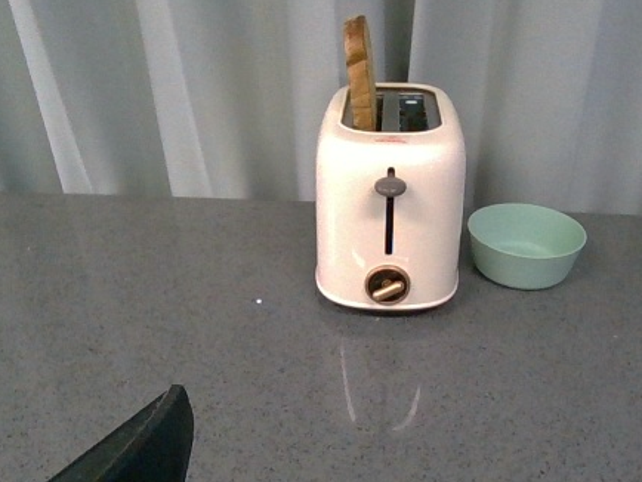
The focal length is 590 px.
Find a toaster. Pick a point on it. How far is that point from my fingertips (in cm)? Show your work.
Where the fingertips would meet: pixel (421, 410), depth ≈ 10.2 cm
Toaster: pixel (391, 182), depth ≈ 45.3 cm
Ahead = object depth - fingertip depth = 45.3 - 10.2 = 35.1 cm
Right of the fingertips ≈ 0.8 cm
Down from the fingertips ≈ -10.1 cm
Straight-line distance = sqrt(ahead^2 + right^2 + down^2) = sqrt(35.1^2 + 0.8^2 + (-10.1)^2) = 36.5 cm
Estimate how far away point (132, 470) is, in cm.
7.9
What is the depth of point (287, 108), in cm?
72.3
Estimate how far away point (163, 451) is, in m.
0.09
